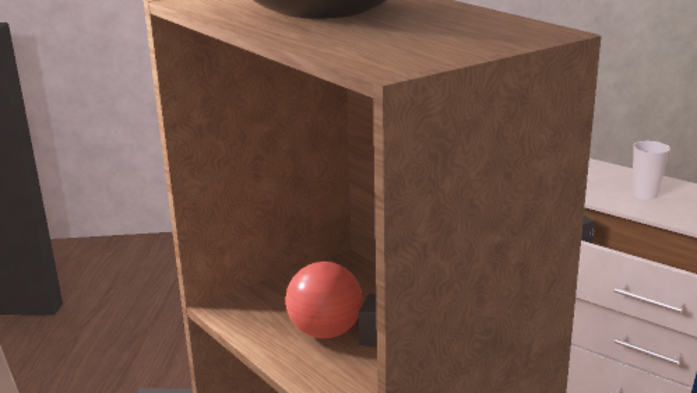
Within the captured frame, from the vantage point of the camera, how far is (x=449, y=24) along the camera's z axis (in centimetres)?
65.8

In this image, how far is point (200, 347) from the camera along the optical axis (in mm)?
875

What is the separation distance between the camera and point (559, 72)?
0.604 m

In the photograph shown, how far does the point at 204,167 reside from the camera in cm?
81.7

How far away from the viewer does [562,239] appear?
666 mm

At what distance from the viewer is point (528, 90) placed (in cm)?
59.2

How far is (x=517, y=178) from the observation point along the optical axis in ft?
2.009

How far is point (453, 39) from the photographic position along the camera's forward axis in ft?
2.020

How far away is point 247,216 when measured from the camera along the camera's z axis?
861mm
